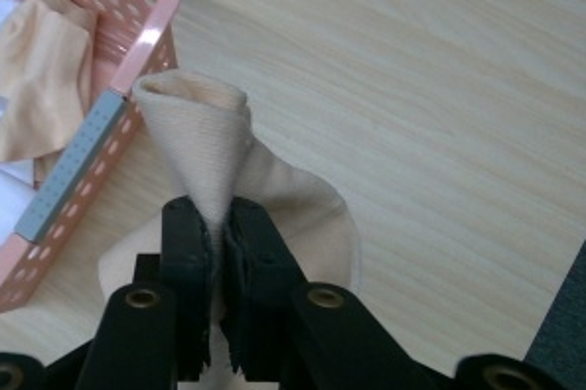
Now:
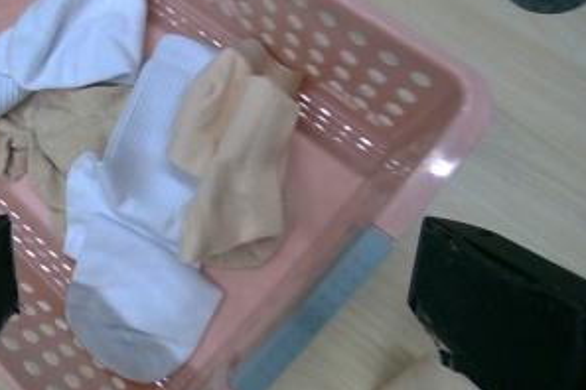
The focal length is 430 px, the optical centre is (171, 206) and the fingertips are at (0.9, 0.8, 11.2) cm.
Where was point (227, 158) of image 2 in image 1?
[29, 79]
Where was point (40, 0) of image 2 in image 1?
out of view
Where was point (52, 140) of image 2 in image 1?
out of view
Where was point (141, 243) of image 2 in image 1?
out of view
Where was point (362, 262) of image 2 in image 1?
[101, 114]
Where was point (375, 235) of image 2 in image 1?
[109, 93]
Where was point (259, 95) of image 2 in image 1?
[50, 25]
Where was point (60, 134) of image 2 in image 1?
out of view
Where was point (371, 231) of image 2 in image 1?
[106, 91]
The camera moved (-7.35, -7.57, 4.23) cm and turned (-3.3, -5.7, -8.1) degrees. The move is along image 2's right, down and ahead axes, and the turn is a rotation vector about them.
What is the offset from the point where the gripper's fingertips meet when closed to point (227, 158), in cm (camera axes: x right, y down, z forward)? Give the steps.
Same point in image 1: (29, 79)
Lens distortion: small
Without the rotation = (29, 79) rotated by (3.3, 5.7, 8.1) degrees = (93, 39)
Disparity in x = 93 - 227 = -134 px
Pixels from centre = 93 - 171 = -78 px
Depth = (focal length · move right - pixels from centre · move ahead) / disparity = (430 · (-7.35) - (-78) · 4.23) / (-134) = (-3160.5 - (-329.94)) / (-134) = -2830.56 / (-134) = 21.1 cm
Right of the camera = (x - centre x) · depth / focal length = (227 - 171) · 21.1 / 430 = 2.7 cm
Down from the camera = (y - centre y) · depth / focal length = (158 - 206) · 21.1 / 430 = -2.4 cm
From the fingertips = (right, down, depth) - fingertips = (2.7, -2.4, 21.1) - (0.9, 0.8, 11.2) = (1.8, -3.2, 9.9) cm
Between the fingers? no
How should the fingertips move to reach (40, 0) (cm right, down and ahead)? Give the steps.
Same point in image 1: out of view, so can't triangulate
Depth by eye ≈ 26.0 cm
Right of the camera = (x - centre x) · depth / focal length = (40 - 171) · 26.0 / 430 = -7.9 cm
Down from the camera = (y - centre y) · depth / focal length = (0 - 206) · 26.0 / 430 = -12.5 cm
From the fingertips = (right, down, depth) - fingertips = (-7.9, -12.5, 26.0) - (0.9, 0.8, 11.2) = (-8.8, -13.3, 14.8) cm
Between the fingers? no
